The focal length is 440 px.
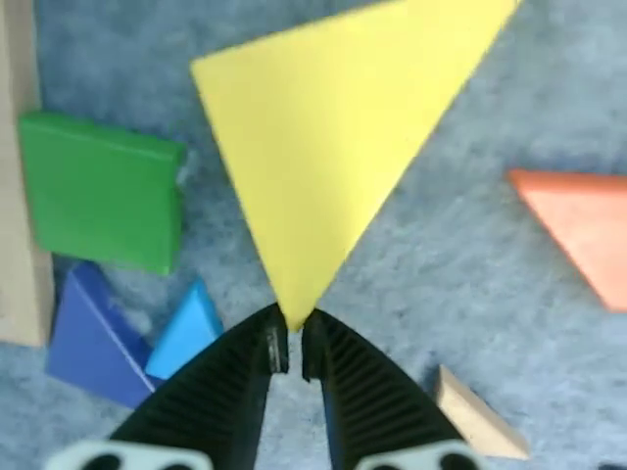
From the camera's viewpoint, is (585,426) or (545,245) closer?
(545,245)

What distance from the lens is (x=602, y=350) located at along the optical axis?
135 mm

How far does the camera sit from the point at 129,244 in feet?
0.37

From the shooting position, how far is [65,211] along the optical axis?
0.11 metres

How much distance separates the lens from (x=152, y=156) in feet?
0.33

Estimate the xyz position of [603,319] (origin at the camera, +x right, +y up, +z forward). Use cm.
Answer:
(8.1, -2.5, 12.9)

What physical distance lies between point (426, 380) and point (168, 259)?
0.09m

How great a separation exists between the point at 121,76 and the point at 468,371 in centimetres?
12.9

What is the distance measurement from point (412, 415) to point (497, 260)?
0.06 m

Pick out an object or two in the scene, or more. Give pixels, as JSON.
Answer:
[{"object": "yellow triangle", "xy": [333, 137]}]

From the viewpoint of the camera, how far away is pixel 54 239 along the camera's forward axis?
0.11 meters

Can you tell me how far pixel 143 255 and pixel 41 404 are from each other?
95 millimetres

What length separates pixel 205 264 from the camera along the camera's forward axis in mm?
127

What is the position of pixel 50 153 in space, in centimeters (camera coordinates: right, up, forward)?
(-6.3, 1.9, 10.2)

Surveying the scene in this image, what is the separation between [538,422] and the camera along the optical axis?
0.15m

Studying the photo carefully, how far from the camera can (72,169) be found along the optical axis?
0.340 feet

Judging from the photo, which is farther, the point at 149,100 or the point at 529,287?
the point at 529,287

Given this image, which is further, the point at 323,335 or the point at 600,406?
the point at 600,406
